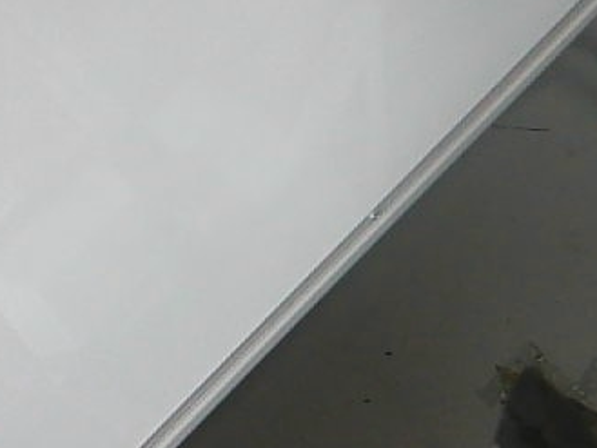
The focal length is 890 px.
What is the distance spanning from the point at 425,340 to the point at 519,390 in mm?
1050

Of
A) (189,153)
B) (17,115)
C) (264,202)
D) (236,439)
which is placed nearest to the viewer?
(17,115)

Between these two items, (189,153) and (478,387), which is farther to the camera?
(478,387)

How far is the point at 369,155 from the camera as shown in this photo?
472 mm

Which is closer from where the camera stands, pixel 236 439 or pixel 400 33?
pixel 400 33

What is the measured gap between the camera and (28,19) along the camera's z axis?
13.23 inches

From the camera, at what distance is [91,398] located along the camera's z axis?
1.354 ft

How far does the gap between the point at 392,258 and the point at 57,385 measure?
2.709 ft

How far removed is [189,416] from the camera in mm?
449

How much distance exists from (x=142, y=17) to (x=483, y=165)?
3.036ft

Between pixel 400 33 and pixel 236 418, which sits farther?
pixel 236 418

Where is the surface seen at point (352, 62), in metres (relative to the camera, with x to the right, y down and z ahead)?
(0.026, -0.079, 0.443)

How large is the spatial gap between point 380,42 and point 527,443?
36.4 centimetres

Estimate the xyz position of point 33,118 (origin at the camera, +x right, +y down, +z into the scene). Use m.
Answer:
(-0.105, -0.042, 0.350)

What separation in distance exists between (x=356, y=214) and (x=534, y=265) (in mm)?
747

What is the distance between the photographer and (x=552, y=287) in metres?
1.160

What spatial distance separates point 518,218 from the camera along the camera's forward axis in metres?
1.202

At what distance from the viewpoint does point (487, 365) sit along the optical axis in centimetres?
112.6

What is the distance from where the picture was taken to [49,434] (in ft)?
1.327

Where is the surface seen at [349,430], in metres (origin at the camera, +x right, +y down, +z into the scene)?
(0.063, 0.257, 1.103)

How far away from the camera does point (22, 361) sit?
0.382 metres

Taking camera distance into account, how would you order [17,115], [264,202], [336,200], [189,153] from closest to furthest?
[17,115], [189,153], [264,202], [336,200]

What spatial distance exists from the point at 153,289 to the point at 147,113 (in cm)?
8.5
